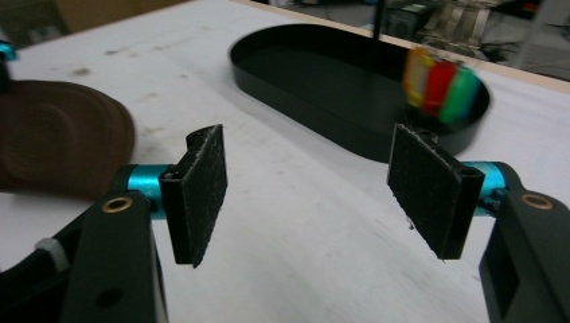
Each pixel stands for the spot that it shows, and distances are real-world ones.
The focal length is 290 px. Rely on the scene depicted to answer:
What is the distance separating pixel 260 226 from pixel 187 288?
0.059m

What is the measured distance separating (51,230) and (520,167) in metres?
0.361

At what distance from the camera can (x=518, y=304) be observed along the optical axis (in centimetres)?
5.7

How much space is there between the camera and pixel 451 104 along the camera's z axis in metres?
0.251

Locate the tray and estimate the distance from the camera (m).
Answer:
[303, 88], 0.337 m

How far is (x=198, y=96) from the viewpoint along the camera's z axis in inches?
13.35

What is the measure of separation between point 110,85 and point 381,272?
1.250ft

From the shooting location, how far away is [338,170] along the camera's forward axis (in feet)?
0.785

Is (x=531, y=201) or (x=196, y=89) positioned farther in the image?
(x=196, y=89)

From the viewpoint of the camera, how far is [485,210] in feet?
0.248

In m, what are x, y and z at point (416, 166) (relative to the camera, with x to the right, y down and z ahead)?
(0.039, 0.002, 0.087)

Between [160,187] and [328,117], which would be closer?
[160,187]

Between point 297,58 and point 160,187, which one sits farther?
point 297,58

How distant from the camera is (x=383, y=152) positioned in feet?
0.770

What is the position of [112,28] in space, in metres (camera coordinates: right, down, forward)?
(-0.321, -0.246, 0.539)

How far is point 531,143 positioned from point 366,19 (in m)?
2.409

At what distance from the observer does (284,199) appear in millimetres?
220

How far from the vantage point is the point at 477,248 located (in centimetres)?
18.2
